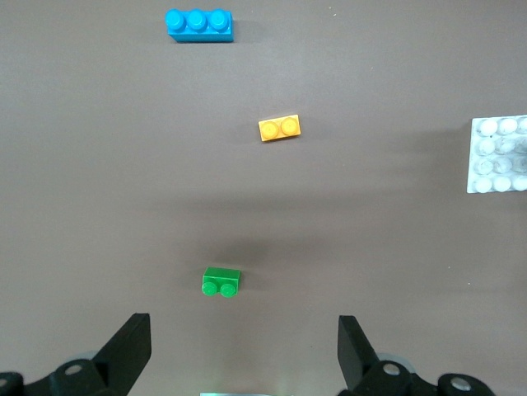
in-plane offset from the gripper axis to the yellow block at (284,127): right 39 mm / up 149 mm
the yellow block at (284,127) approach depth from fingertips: 355 mm
